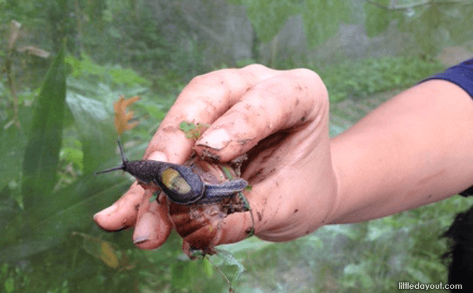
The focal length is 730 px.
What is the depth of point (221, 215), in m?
0.528
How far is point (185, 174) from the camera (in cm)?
51.8
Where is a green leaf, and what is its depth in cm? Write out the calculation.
Pixel: (44, 137)
Edge pixels: (33, 206), (64, 44)
Size in the image = √((64 - 33)² + (206 - 44)²) = 165 px
True size ≈ 17.0 cm
Depth = focal length × true size / size in the image = 730 × 17.0 / 165 = 75.2 cm
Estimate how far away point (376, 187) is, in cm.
69.5
